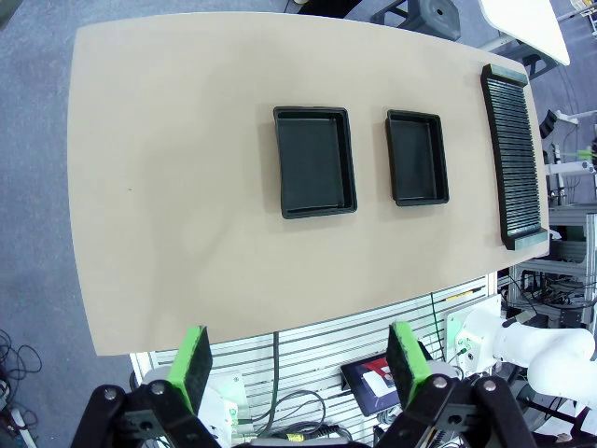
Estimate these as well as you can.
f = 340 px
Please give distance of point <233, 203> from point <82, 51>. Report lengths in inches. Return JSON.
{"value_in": 15.8}
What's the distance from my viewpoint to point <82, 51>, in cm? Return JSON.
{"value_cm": 44.8}
